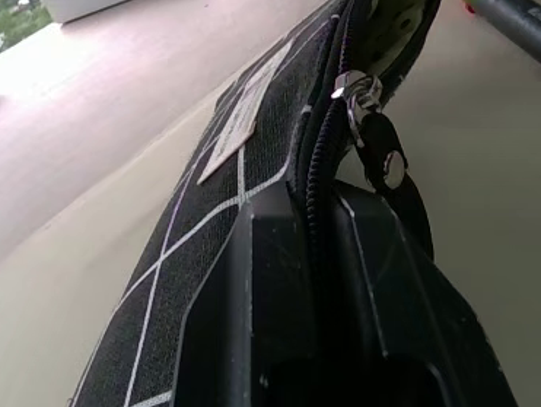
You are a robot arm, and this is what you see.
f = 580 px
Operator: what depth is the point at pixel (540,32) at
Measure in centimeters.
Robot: ~18.8 centimeters
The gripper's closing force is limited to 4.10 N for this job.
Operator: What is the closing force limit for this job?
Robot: The closing force limit is 4.10 N.
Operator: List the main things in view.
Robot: Black gripper jaws, zippered fabric pouch, light surface, dark cylindrical object, some greenery
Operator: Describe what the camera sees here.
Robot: A close view from above shows black gripper jaws at a dark fabric pouch with thin white crossing lines, an open zipper and a pale label. The pouch rests on a plain light surface. A bit of greenery shows in the top left corner, and part of a dark cylindrical object is at the top right.
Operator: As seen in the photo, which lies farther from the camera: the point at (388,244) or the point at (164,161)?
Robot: the point at (164,161)
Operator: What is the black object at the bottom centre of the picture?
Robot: It is the robot's or hand-held device's gripper, with its black jaws.
